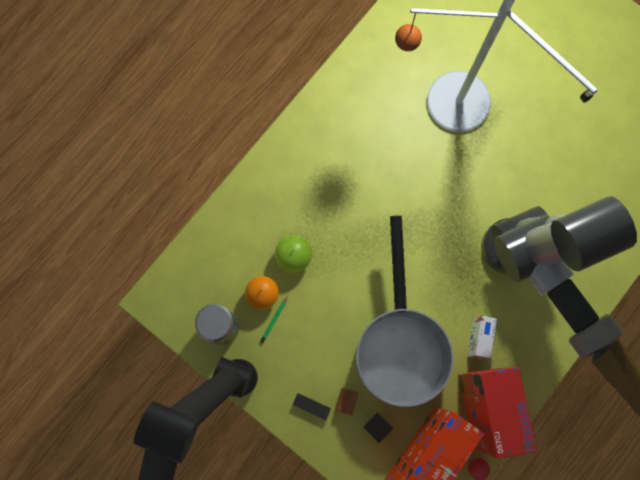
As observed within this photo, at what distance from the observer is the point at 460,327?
4.773 ft

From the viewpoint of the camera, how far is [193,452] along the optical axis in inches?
85.15

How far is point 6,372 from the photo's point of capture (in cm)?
220.2

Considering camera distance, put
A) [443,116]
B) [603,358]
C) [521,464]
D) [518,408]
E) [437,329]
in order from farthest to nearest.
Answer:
[521,464]
[443,116]
[437,329]
[518,408]
[603,358]

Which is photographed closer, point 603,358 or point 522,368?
point 603,358

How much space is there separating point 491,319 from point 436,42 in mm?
575

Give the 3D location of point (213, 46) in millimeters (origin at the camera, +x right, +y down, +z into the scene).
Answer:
(-329, -598, 2381)

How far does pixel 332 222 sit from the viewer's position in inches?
58.71

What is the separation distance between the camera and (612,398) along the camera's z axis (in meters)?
2.190

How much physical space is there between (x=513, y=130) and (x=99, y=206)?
1295 millimetres

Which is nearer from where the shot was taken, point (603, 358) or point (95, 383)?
point (603, 358)

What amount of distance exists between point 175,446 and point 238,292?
0.631 metres

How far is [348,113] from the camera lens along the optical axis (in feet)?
5.022

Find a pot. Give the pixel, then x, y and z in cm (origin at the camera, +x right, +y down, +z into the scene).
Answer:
[403, 345], at (15.7, 19.8, 144.5)

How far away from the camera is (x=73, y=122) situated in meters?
2.336

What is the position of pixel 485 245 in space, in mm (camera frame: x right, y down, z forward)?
(312, 10, 1450)

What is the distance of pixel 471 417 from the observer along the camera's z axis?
4.526 ft

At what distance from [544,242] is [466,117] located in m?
0.452
